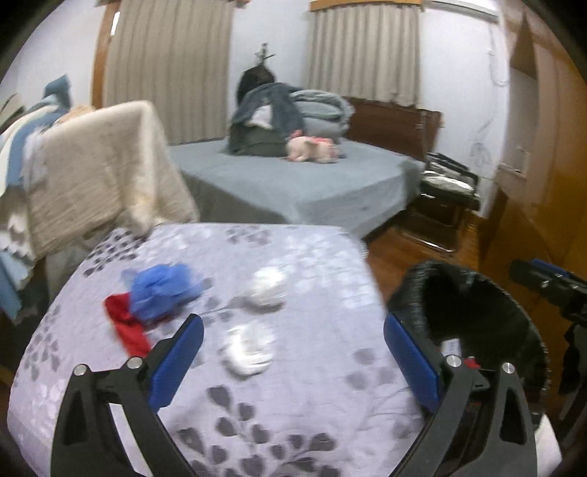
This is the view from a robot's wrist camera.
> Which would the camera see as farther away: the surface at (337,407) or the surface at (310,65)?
The surface at (310,65)
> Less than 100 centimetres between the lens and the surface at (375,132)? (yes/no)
No
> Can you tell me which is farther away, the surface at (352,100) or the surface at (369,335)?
The surface at (352,100)
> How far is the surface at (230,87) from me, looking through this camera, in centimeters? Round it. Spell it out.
Two hundred nineteen centimetres
